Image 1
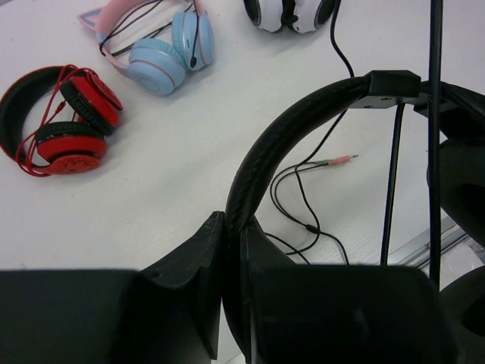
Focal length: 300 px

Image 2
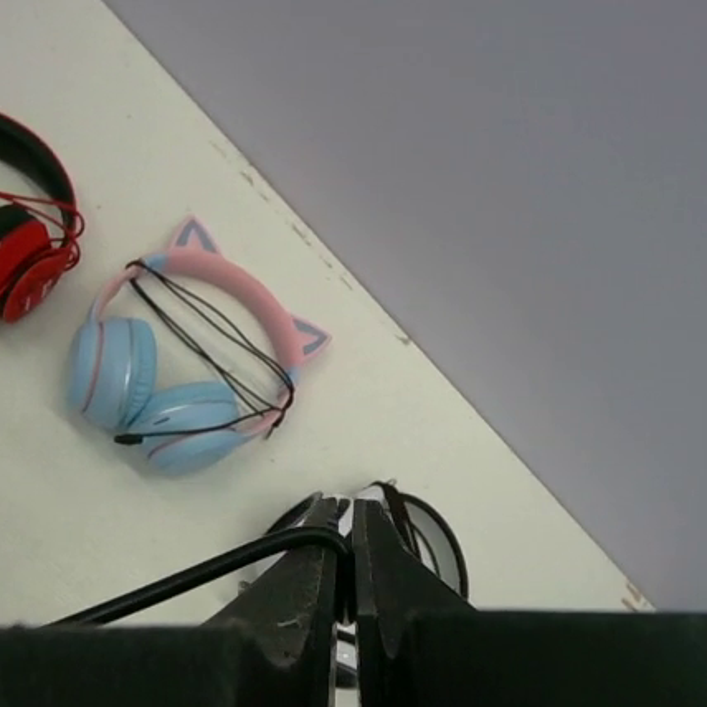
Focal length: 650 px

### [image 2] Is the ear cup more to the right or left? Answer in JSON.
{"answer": "left"}

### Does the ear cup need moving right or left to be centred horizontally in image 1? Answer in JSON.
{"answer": "right"}

